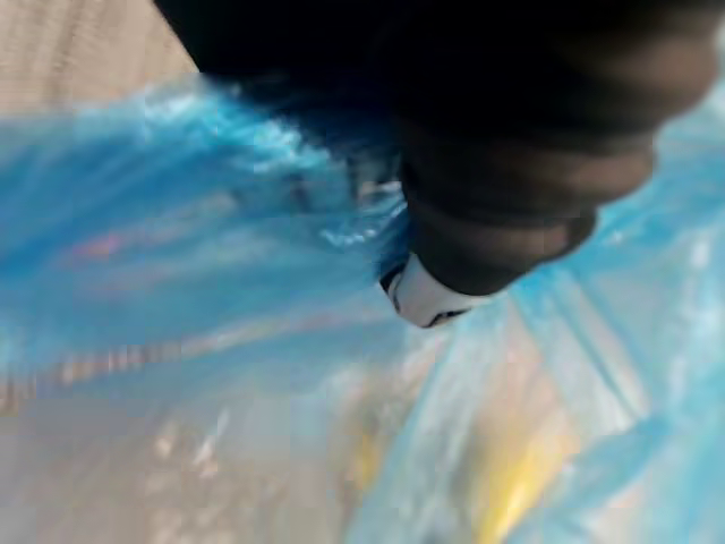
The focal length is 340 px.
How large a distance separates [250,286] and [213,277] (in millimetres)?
13

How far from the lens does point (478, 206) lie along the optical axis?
0.201 ft

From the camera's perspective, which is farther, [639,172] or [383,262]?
[383,262]

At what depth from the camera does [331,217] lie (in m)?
0.12

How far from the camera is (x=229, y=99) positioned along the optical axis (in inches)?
3.92

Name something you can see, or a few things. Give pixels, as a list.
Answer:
- blue film (216, 262)

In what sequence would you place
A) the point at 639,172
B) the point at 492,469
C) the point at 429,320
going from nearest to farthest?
the point at 639,172 < the point at 429,320 < the point at 492,469

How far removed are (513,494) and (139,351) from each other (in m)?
0.18

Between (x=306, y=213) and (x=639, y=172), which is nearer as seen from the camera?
(x=639, y=172)

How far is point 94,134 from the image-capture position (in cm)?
10.3

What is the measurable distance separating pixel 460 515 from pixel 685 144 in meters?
0.21

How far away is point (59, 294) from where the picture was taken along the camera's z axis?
0.368 feet

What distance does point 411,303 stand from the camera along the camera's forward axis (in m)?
0.09

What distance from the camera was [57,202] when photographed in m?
0.10

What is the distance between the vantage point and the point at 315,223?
11.9cm

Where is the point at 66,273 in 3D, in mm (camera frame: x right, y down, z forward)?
(-100, -3, 112)

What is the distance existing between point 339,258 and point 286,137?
44 mm

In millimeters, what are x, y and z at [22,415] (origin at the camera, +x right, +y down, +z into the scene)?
(-164, 63, 158)
